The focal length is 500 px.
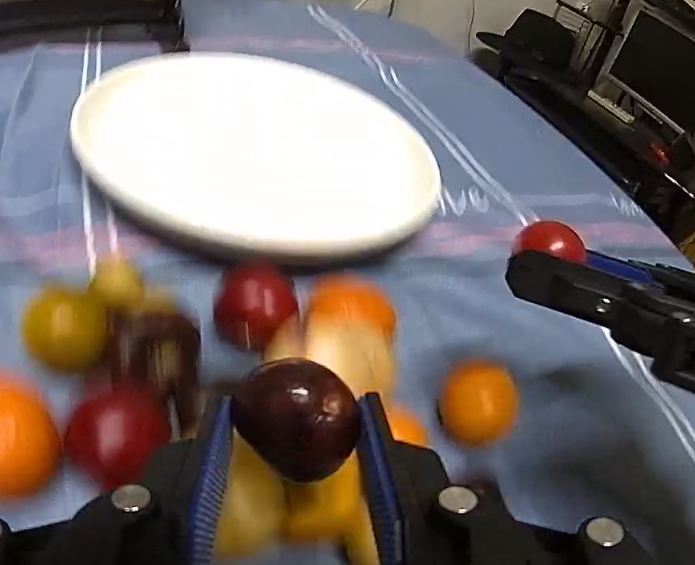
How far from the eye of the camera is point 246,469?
0.476 feet

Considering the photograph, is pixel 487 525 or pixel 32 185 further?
pixel 32 185

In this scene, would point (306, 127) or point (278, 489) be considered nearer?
point (278, 489)

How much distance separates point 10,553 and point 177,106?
359 mm

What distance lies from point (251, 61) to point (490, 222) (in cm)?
24.7

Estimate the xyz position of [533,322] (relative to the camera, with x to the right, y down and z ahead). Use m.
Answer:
(0.121, 0.025, 0.304)

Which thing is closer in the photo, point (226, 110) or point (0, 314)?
point (0, 314)

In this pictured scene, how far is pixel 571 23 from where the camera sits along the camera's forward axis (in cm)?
129.9

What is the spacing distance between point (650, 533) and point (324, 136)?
0.36m

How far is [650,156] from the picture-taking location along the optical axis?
0.95 meters

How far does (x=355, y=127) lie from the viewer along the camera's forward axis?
0.40 m

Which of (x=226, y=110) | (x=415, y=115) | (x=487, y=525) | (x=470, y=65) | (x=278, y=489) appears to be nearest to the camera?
(x=487, y=525)

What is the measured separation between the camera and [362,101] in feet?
1.34

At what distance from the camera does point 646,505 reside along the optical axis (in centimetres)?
22.0

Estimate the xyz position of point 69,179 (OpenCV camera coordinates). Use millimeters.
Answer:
(-173, -65, 271)

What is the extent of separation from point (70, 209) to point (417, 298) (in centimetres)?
20.9

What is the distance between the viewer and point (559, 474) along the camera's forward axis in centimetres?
22.4

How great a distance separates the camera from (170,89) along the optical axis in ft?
1.18

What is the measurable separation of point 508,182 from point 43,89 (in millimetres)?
415

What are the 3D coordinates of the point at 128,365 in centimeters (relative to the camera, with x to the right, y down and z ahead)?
(-8.5, 3.3, 17.9)

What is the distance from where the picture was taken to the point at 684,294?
17.6 cm

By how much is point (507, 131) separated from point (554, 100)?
0.84 metres

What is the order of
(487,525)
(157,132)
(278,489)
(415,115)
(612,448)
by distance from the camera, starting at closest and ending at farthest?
(487,525)
(278,489)
(612,448)
(157,132)
(415,115)
